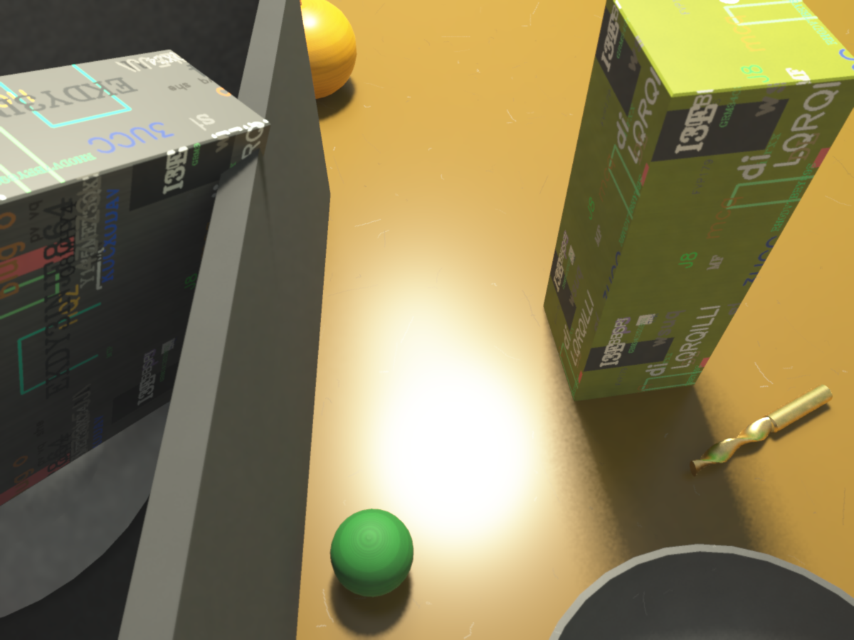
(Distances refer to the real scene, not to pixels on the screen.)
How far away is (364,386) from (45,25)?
269 millimetres

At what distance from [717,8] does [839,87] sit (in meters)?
0.057

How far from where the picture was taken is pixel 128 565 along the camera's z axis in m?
0.343

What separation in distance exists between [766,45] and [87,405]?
0.304 metres

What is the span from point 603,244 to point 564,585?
167mm

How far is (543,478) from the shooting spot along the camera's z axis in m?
0.373

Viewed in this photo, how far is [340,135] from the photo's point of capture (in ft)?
1.798

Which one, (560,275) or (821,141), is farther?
(560,275)

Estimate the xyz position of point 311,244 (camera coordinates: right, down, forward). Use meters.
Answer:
(-0.068, -0.045, 0.407)

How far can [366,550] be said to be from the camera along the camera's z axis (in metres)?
0.311

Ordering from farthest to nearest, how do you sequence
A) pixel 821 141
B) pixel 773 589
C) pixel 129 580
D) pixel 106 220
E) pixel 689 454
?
pixel 689 454
pixel 129 580
pixel 773 589
pixel 821 141
pixel 106 220

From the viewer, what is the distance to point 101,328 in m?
0.268

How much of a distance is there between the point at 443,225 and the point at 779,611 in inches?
11.99

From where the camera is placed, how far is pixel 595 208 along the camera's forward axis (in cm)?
32.4

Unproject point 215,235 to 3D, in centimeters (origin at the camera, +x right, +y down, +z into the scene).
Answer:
(-7.6, -3.0, 24.8)

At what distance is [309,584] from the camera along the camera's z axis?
1.115 feet

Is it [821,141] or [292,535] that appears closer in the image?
[821,141]

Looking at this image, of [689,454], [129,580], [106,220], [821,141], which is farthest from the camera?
[689,454]

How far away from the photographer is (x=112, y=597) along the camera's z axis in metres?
0.334

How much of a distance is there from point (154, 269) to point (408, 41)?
435 millimetres

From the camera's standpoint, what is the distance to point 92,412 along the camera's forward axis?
299 millimetres

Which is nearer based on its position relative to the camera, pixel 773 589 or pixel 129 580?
pixel 773 589

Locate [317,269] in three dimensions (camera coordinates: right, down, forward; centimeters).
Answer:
(-6.8, -3.1, 42.7)
